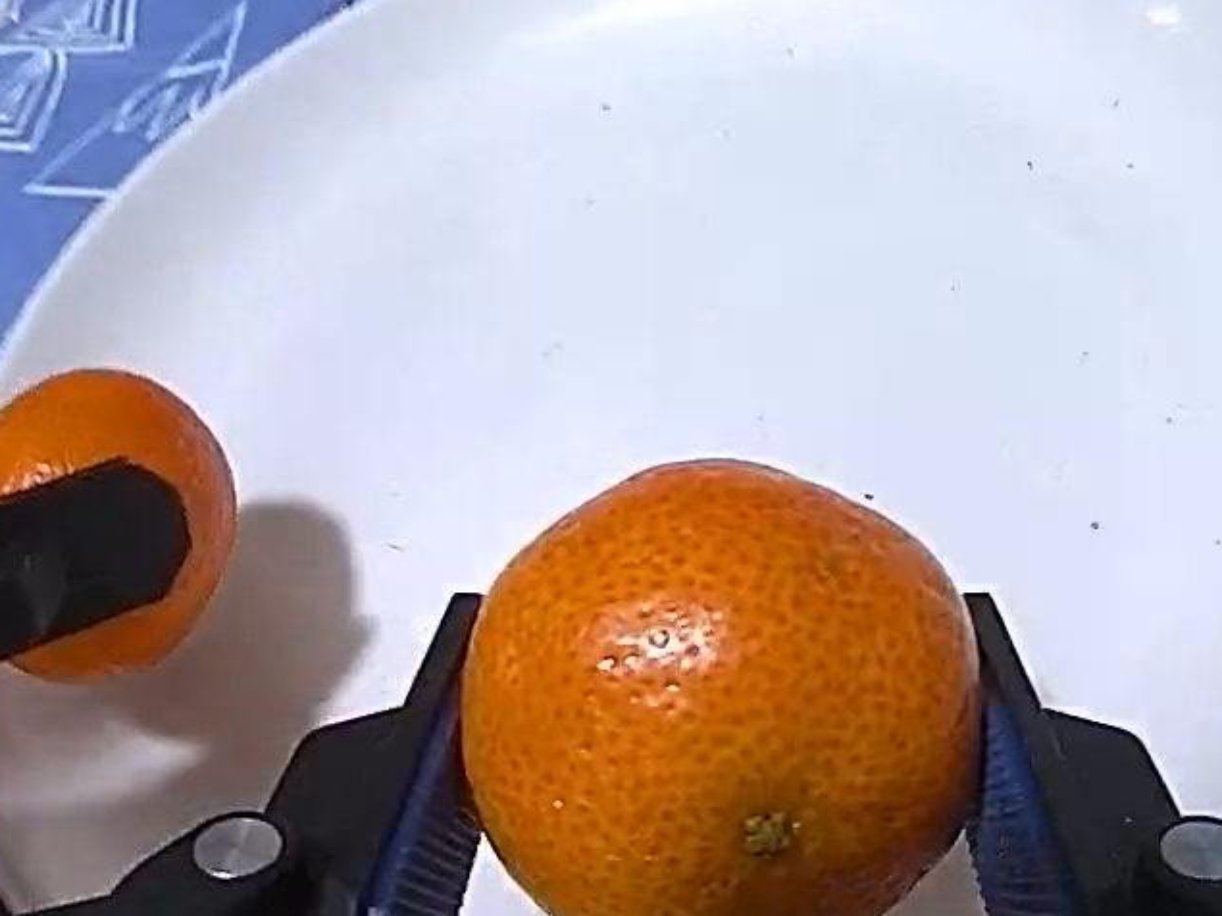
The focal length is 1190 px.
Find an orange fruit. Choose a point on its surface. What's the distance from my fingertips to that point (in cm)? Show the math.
Where the fingertips would meet: at (737, 651), depth ~ 12.9 cm
Orange fruit: at (724, 676), depth ~ 8.7 cm
Ahead = object depth - fingertip depth = 8.7 - 12.9 = -4.2 cm
Right of the fingertips ~ -0.1 cm
Down from the fingertips ~ -1.0 cm
Total distance = sqrt(ahead**2 + right**2 + down**2) = sqrt((-4.2)**2 + (-0.1)**2 + (-1.0)**2) = 4.3 cm
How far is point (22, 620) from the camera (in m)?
0.11
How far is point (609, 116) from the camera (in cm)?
25.8
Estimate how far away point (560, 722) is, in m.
0.09
